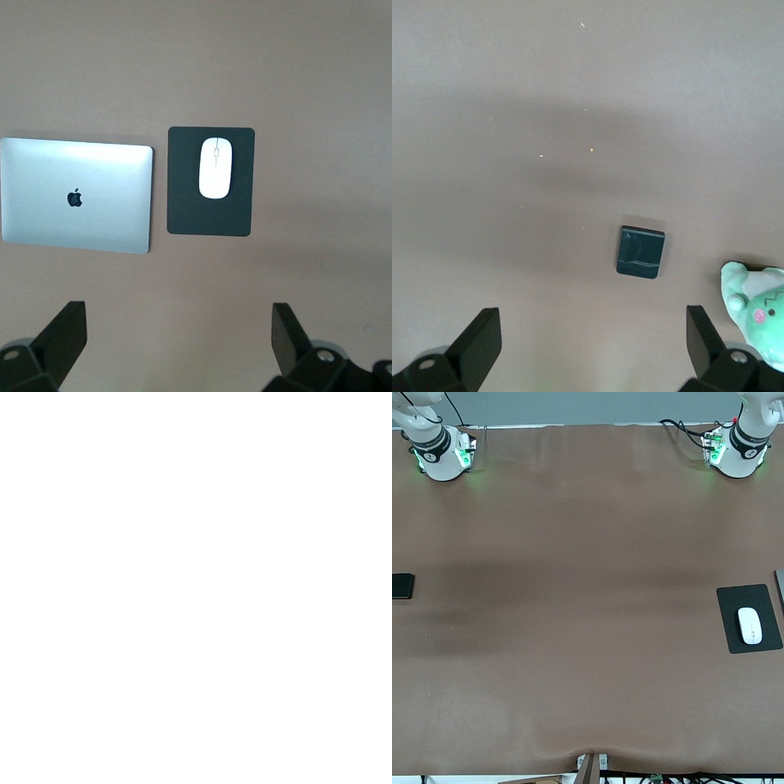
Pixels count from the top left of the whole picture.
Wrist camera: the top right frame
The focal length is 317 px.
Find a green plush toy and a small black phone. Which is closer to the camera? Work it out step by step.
Green plush toy: pixel (781, 315), depth ≈ 37.1 cm
Small black phone: pixel (641, 251), depth ≈ 52.8 cm
Compare the depths: 37.1 < 52.8
Answer: green plush toy
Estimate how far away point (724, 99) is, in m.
0.450
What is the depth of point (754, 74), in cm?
43.6
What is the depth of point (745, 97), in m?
0.446
